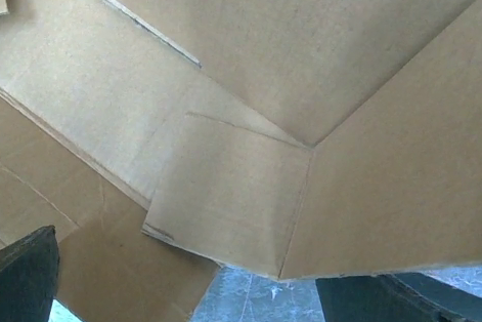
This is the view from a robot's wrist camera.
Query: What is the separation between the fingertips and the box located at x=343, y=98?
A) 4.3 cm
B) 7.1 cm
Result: B) 7.1 cm
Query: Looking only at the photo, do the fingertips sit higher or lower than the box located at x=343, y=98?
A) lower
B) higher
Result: A) lower
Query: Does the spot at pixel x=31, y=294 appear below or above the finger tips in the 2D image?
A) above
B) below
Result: B) below
